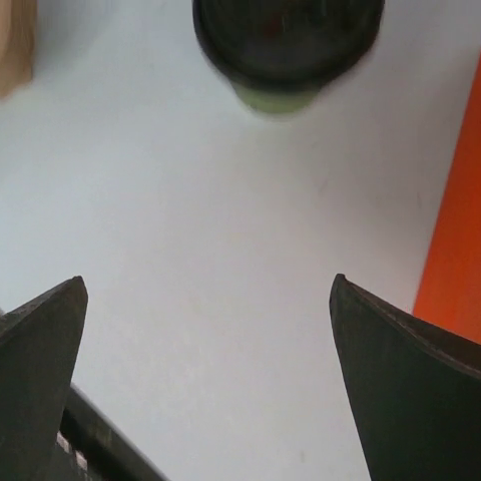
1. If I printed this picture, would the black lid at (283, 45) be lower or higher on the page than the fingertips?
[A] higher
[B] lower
A
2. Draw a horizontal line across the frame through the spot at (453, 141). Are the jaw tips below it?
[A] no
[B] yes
B
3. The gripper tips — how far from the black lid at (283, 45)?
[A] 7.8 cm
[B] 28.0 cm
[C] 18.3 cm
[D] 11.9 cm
D
